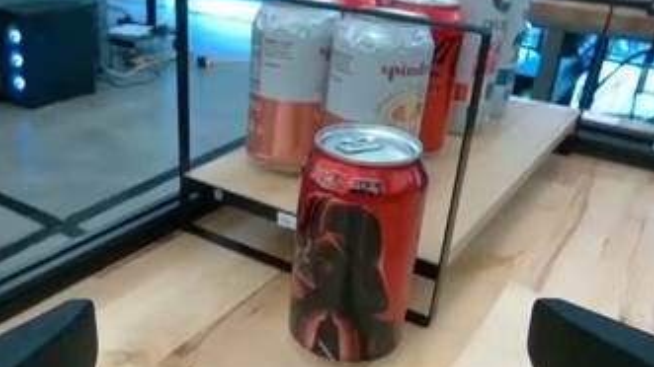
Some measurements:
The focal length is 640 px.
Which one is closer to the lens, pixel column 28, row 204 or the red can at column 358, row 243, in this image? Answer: The red can at column 358, row 243.
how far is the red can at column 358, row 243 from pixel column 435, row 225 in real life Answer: About 10 cm.
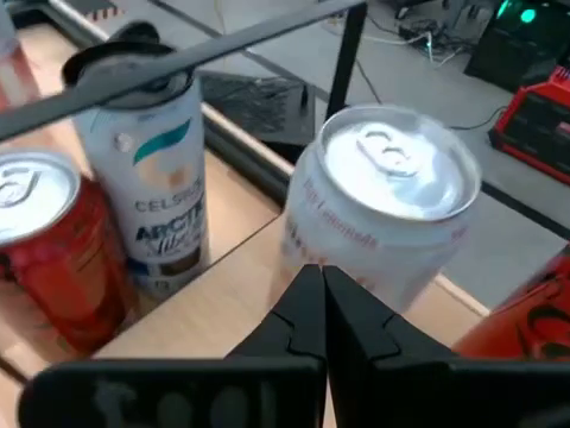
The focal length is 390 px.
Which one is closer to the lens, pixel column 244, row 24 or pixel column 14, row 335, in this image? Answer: Pixel column 14, row 335.
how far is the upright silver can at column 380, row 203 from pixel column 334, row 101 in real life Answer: About 12 cm.
